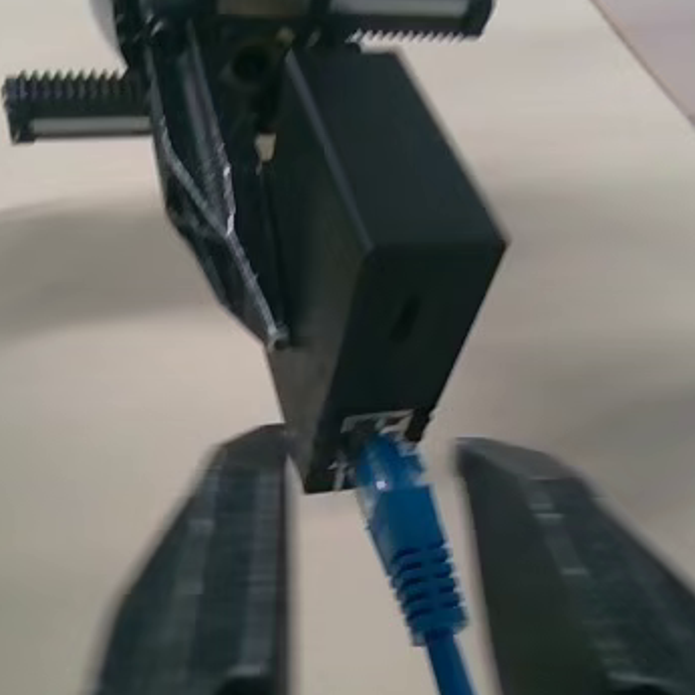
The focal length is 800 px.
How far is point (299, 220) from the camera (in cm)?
11.4
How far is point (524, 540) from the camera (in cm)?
7.7
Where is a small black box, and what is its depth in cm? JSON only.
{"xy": [389, 238], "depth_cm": 9.5}
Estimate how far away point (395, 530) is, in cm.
10.8
